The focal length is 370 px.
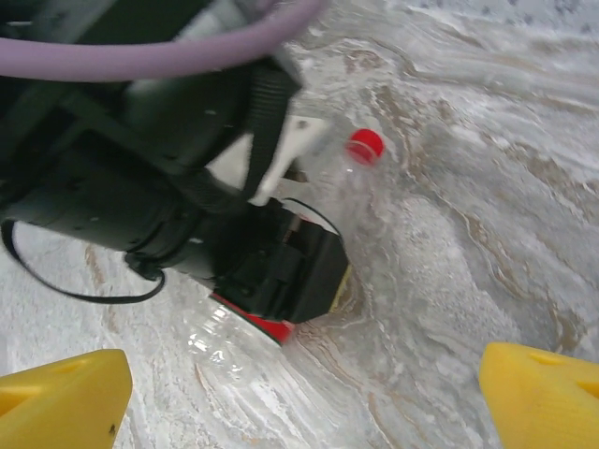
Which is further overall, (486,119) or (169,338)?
(486,119)

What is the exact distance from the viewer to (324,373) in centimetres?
26.7

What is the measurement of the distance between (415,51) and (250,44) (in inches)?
16.28

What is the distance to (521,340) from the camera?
26.0 centimetres

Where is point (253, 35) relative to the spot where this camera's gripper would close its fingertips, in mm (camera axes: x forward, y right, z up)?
(4, -14, 86)

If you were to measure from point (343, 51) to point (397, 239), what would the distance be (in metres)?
0.278

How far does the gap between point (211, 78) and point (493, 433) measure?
0.265 meters

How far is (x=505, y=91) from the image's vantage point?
15.35 inches

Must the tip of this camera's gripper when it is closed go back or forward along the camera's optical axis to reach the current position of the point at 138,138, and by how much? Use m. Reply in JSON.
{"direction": "forward", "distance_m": 0.030}

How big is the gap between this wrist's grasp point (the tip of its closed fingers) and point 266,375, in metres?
0.196

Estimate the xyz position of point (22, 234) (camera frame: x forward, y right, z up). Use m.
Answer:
(0.378, -0.291, -0.010)

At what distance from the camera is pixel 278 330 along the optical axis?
0.766 feet

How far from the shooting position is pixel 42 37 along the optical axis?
0.374 feet

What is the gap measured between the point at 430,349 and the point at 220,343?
160 mm

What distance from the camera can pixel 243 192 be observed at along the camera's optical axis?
0.497ft

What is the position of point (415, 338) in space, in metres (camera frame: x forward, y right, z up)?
(0.271, 0.085, -0.084)

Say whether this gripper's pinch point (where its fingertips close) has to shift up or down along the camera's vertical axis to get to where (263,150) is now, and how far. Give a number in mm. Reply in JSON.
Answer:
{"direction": "up", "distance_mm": 63}

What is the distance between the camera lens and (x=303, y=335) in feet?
0.930

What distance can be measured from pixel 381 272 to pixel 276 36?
0.765 feet

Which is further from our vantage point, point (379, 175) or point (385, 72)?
point (385, 72)

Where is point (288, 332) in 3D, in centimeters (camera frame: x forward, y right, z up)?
(24.2, -0.8, -7.1)

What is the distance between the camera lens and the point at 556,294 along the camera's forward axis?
27.3 cm

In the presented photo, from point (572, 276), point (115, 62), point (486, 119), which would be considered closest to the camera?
point (115, 62)

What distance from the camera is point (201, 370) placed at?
0.916ft

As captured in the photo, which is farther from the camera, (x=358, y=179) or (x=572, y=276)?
(x=358, y=179)

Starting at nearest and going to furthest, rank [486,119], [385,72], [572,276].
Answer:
[572,276], [486,119], [385,72]

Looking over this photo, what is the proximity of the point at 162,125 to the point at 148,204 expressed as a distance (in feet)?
0.147
